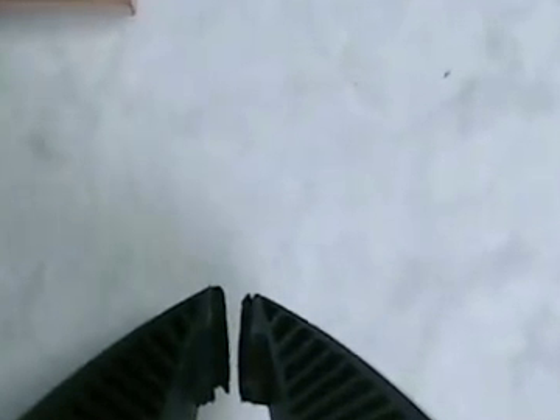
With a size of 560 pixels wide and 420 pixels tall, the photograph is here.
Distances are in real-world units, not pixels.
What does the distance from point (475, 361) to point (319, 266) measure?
0.124 feet

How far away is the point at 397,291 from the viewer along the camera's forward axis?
0.144 metres

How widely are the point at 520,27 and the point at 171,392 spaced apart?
0.105 meters

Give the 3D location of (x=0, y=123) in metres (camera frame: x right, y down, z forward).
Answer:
(-0.055, -0.017, 0.139)

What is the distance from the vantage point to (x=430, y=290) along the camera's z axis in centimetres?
14.5

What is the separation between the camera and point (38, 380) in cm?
13.6

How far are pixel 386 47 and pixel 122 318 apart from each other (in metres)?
0.077

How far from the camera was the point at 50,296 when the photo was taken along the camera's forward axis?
5.41 inches

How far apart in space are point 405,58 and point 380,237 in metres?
0.038

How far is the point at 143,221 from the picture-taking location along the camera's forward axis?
140mm

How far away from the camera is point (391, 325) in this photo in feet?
0.471

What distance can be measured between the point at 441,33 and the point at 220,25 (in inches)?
1.82

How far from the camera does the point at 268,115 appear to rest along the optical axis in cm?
14.4

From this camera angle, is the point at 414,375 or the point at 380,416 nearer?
the point at 380,416

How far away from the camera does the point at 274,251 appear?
14.2cm

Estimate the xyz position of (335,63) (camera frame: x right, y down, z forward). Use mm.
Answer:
(11, -30, 146)

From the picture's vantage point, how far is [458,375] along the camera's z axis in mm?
144

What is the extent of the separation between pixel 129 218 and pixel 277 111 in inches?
1.46

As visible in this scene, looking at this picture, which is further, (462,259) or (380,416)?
(462,259)

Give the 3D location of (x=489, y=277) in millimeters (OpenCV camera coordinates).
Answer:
(44, 14, 146)

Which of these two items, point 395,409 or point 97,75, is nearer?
point 395,409
